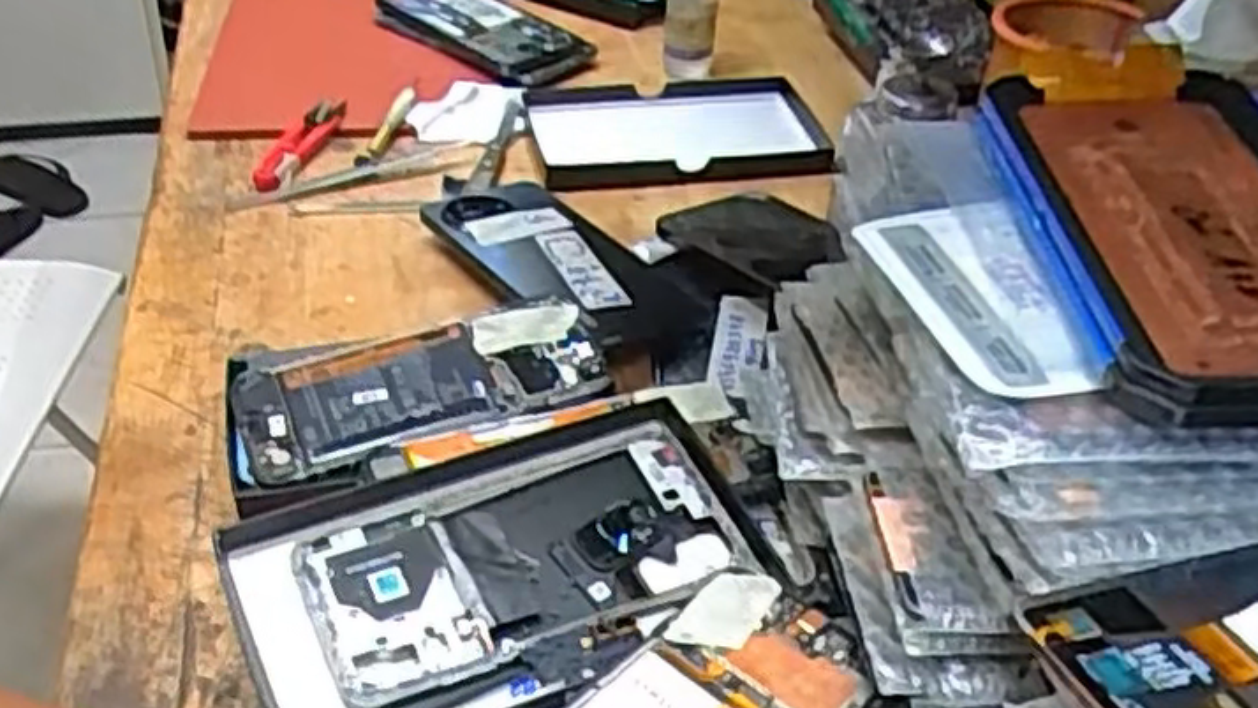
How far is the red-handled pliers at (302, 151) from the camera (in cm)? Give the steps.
Opposite edges: (253, 189), (343, 100)
True size parallel to the image plane ~ 7.8 cm
Size in the image = sqrt((343 - 253)**2 + (189 - 100)**2) = 127 px
Focal length ~ 1210 px
Distance from the camera = focal length * true size / size in the image = 1210 * 7.8 / 127 = 74.3 cm
